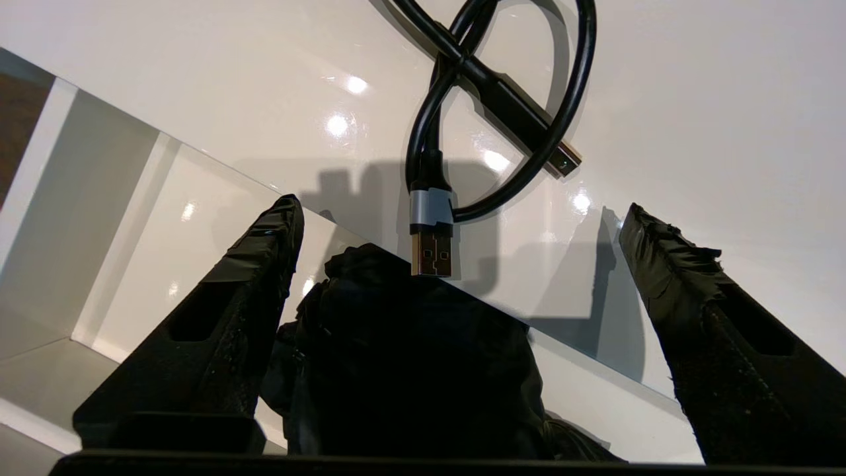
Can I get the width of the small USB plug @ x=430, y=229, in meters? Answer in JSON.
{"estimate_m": 0.012}
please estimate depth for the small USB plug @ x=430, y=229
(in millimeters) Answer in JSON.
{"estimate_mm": 118}
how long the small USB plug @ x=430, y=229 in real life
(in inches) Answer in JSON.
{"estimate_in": 1.0}
